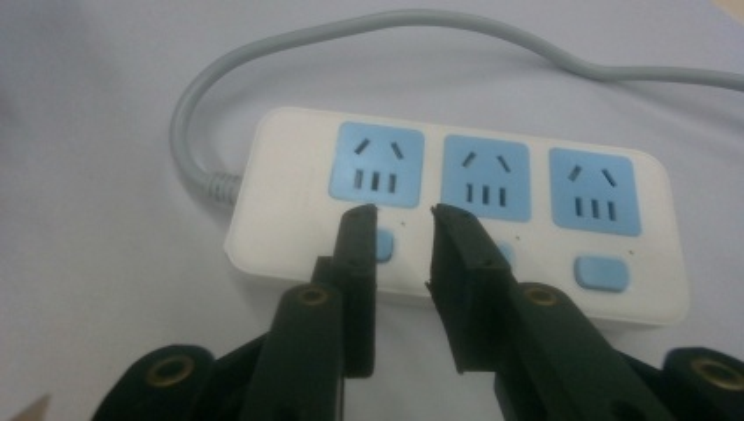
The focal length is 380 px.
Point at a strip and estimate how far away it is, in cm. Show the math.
Pixel: (290, 176)
Edges: (241, 186), (678, 241)
Size in the image = √((678 - 241)² + (241 - 186)²) = 440 px
True size ≈ 16.6 cm
Depth = focal length × true size / size in the image = 380 × 16.6 / 440 = 14.3 cm
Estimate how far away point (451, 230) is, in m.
0.088
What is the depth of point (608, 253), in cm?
14.0
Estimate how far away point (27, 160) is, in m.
0.177
